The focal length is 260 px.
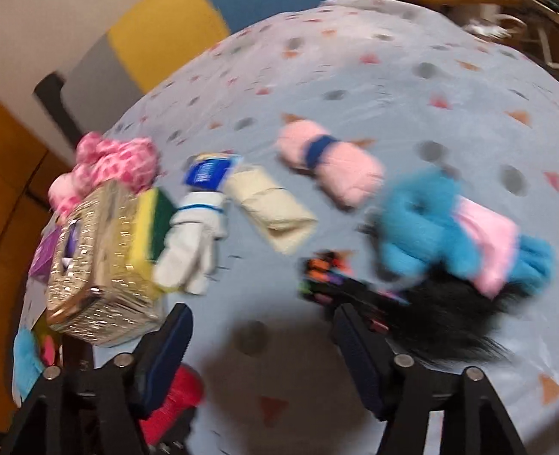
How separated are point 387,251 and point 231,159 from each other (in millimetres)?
212

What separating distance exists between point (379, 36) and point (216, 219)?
38.8cm

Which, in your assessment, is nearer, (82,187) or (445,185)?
(445,185)

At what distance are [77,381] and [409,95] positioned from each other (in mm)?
380

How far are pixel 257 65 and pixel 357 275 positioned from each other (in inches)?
16.93

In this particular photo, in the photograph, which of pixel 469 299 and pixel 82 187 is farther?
pixel 82 187

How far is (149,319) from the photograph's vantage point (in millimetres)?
225

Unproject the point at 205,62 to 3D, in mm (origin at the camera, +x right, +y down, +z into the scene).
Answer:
(-195, -457, 604)

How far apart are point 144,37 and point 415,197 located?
968 mm

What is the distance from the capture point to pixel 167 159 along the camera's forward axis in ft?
1.40

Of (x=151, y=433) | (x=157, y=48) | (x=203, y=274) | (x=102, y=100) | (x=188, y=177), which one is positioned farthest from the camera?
(x=102, y=100)

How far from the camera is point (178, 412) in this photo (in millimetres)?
168

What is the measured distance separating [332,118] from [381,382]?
303 millimetres

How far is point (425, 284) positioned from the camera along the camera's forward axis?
0.480 ft

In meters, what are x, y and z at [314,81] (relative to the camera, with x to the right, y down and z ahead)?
(0.056, -0.221, 0.355)

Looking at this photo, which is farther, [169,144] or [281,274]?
[169,144]

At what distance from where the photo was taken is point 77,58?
29.85 inches

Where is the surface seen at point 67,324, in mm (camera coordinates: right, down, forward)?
(-210, 96, 187)

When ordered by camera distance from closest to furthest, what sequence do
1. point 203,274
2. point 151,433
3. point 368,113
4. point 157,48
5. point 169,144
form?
point 151,433 < point 203,274 < point 368,113 < point 169,144 < point 157,48

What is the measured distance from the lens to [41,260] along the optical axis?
26.5 cm

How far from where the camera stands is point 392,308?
0.15 metres

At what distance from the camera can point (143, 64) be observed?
2.315ft

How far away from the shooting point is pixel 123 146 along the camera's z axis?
1.109ft
